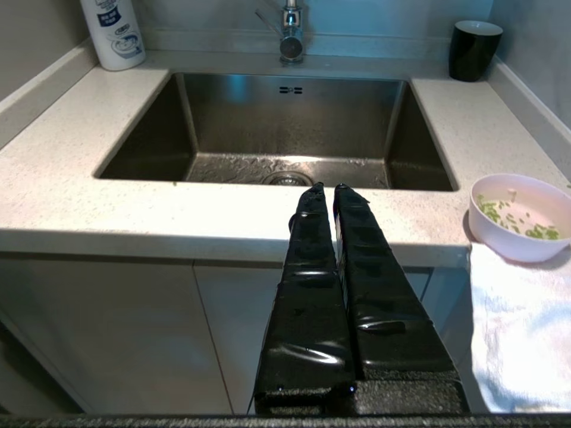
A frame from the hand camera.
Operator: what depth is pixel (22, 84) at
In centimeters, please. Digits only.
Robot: 62.9
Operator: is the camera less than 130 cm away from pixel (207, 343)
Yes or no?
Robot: yes
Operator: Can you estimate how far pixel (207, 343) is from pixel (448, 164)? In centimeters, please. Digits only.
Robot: 47.7
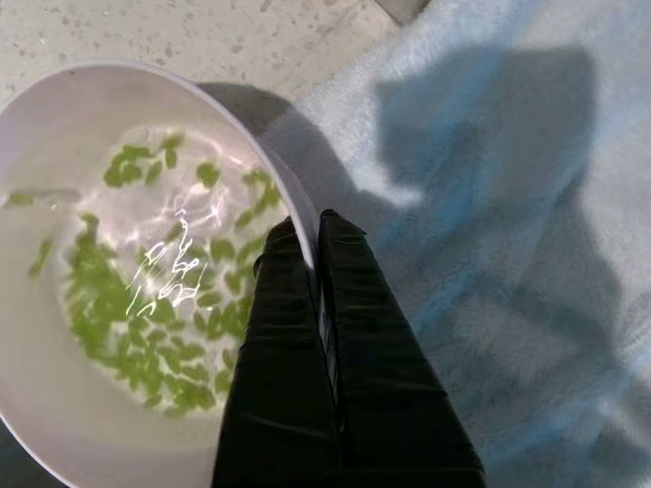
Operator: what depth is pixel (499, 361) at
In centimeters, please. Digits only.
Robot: 16.3
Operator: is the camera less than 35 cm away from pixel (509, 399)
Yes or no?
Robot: yes
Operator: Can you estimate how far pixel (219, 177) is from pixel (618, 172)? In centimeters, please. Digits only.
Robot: 11.9
